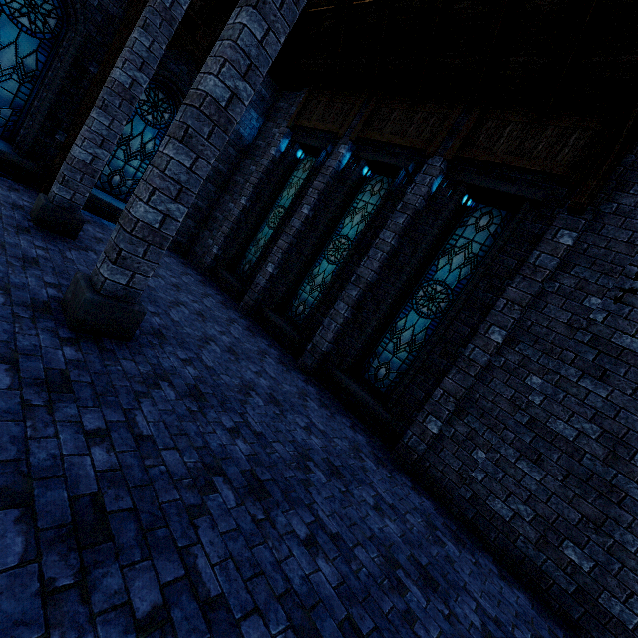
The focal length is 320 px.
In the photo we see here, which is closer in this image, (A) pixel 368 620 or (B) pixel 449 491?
(A) pixel 368 620

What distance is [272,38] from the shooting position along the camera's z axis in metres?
3.70

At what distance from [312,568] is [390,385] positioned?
4.54 meters

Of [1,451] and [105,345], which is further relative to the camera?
[105,345]

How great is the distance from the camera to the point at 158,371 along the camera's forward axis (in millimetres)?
4078

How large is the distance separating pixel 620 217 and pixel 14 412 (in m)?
7.91

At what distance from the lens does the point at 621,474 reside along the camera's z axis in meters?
4.32

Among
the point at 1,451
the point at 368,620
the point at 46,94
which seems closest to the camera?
the point at 1,451

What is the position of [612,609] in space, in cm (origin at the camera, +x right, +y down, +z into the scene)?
(374, 370, 406)

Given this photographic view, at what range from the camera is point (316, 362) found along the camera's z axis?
25.0 ft

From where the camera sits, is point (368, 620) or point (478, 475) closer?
point (368, 620)

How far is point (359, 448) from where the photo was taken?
18.2 ft

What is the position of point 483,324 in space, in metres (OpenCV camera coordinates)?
(2.95, 0.10, 5.70)

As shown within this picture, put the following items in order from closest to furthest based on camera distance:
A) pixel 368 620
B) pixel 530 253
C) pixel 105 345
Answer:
pixel 368 620
pixel 105 345
pixel 530 253

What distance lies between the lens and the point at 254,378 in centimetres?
566

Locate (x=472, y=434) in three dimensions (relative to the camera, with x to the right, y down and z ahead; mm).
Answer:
(2603, 1958, 5426)

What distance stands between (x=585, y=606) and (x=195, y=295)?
9004 mm

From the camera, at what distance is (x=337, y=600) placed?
258cm

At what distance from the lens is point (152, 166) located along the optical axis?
150 inches

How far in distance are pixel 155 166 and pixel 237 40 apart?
1665 millimetres

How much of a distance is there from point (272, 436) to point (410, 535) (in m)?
2.13

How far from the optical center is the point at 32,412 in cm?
252

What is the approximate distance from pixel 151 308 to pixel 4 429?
3747 millimetres
